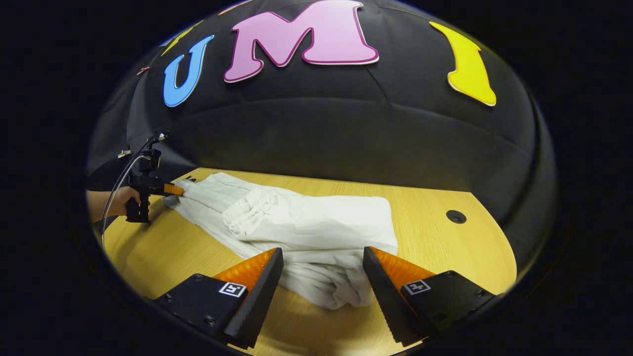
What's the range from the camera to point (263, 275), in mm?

93 mm

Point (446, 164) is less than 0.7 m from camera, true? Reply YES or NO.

YES

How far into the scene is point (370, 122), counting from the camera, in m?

0.301 m

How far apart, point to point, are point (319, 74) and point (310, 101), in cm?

7.1 cm

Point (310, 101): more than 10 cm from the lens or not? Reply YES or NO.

YES

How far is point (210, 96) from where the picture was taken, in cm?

32.4 cm

